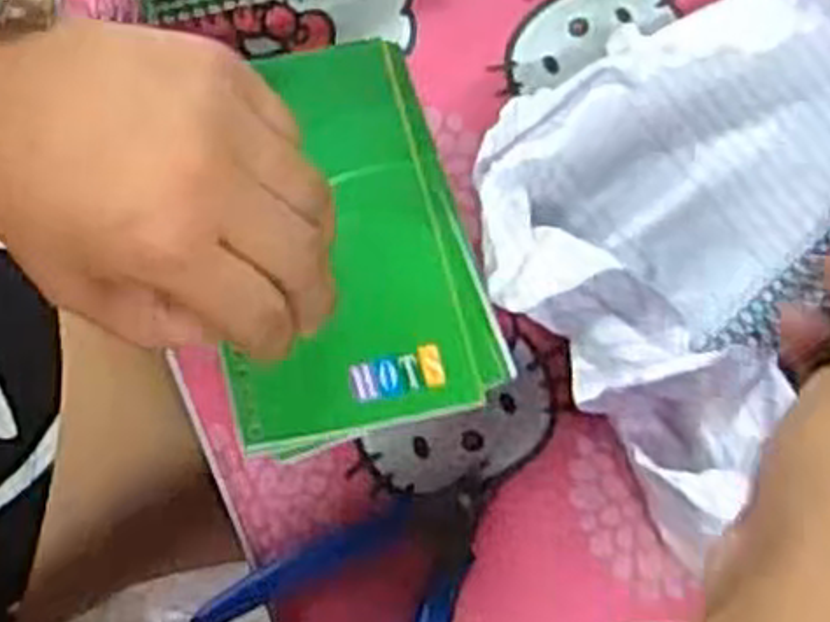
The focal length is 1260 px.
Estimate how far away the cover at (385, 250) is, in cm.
42.8
